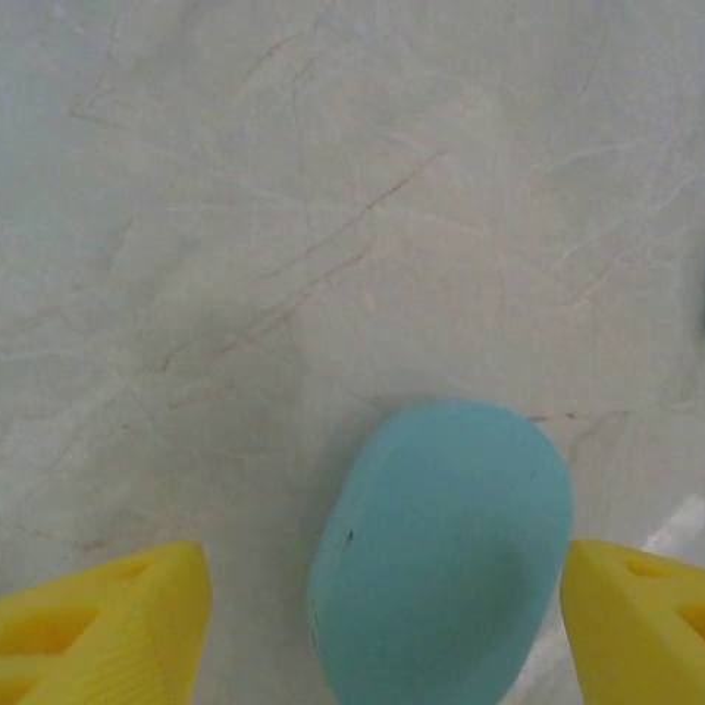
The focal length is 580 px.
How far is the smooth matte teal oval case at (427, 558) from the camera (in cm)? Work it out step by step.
Physical size: about 4.3 cm
Opposite edges: (328, 525), (550, 599)
Size in pixels = sqrt((550 - 328)^2 + (599 - 525)^2) = 234 px
Depth = focal length * physical size / size in pixels = 580 * 4.3 / 234 = 10.7 cm
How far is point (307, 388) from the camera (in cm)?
11.7
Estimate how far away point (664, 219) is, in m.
0.14
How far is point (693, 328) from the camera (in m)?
0.14
